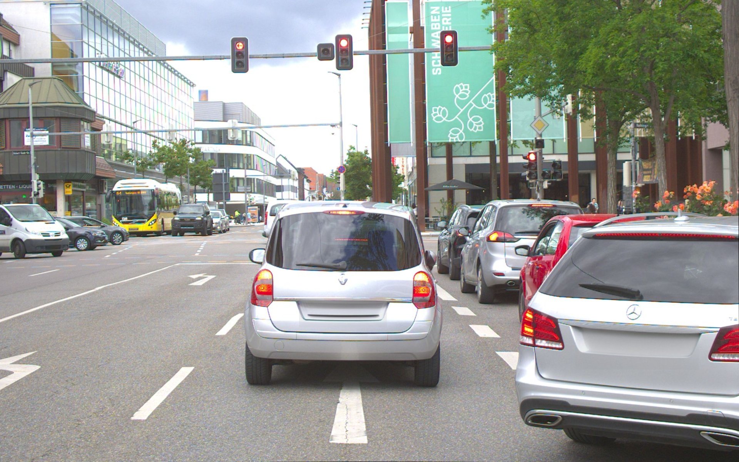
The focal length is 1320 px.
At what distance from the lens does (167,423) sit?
9.20 meters

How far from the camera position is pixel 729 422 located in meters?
6.72

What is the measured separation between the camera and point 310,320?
10.7m

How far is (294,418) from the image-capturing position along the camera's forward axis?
31.6 ft

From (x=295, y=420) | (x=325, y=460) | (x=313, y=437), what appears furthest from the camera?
(x=295, y=420)

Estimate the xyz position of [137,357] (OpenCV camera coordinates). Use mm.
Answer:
(-2274, 1295, 13097)

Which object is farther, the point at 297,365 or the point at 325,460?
the point at 297,365

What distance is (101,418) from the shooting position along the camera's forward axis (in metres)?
9.41

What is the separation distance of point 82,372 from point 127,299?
930 cm

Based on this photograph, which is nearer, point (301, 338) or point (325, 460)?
point (325, 460)

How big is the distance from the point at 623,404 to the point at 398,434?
2.20m

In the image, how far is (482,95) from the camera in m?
68.8

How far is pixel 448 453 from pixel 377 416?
4.61 ft

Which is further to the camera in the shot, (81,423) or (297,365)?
(297,365)

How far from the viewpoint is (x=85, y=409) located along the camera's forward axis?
9766 millimetres

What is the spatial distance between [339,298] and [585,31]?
1859 centimetres

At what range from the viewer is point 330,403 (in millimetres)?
10287

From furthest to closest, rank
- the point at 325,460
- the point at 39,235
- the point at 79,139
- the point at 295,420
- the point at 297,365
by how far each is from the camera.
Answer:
the point at 79,139 → the point at 39,235 → the point at 297,365 → the point at 295,420 → the point at 325,460

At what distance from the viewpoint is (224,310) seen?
18.8 metres

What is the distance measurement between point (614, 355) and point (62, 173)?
2823 inches

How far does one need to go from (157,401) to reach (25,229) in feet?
123

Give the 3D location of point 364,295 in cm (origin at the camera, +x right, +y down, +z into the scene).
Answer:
(-2, 55, 1071)

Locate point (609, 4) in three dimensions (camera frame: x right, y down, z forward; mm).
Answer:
(4998, -4533, 27142)
